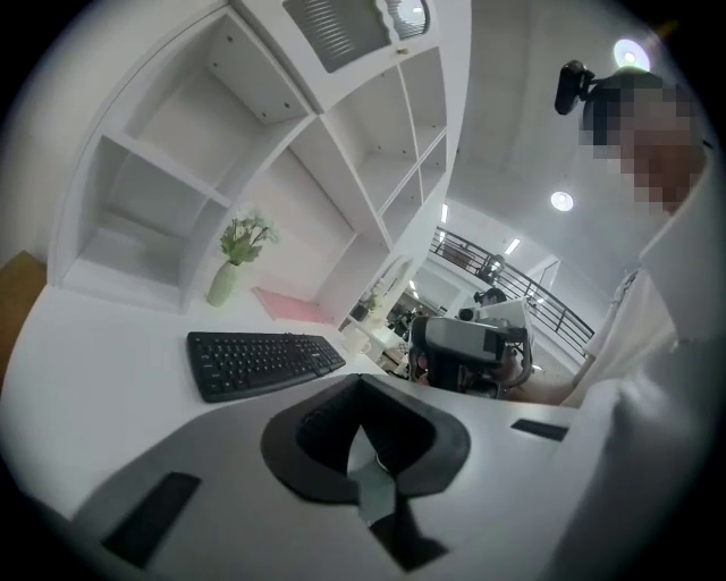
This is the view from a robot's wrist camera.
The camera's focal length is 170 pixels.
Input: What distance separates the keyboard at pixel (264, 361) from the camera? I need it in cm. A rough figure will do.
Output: 31 cm
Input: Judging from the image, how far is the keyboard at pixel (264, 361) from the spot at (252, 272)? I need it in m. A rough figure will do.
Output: 0.42 m
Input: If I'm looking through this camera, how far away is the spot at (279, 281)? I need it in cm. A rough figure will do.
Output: 72 cm
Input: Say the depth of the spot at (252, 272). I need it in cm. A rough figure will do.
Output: 60 cm
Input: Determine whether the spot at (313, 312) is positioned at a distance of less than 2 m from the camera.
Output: yes
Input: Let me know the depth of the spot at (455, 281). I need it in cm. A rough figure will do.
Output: 354 cm
